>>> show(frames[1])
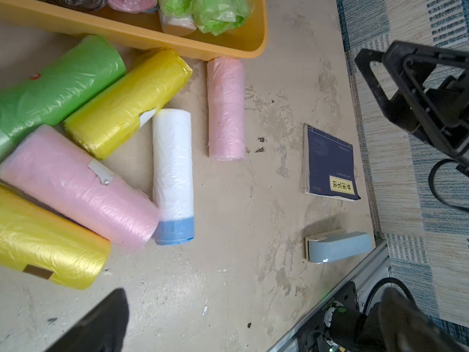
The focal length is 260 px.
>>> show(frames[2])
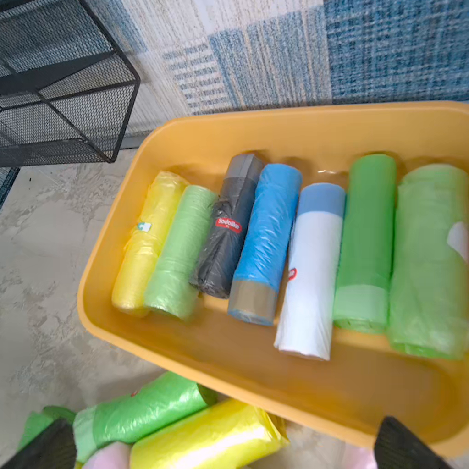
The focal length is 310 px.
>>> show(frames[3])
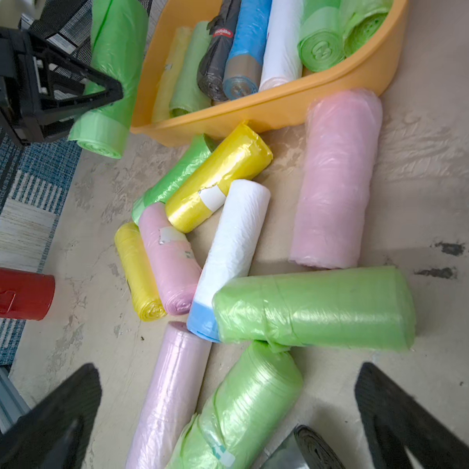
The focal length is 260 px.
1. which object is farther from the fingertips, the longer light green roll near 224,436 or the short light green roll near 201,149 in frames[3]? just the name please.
the short light green roll
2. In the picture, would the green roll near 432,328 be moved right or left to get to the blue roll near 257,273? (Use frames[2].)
left
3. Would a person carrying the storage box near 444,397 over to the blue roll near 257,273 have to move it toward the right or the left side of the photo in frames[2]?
left
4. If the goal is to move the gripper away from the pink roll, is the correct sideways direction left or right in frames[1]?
right
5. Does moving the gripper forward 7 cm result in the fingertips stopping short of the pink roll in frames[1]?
yep
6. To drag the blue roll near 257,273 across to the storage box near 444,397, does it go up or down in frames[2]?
down
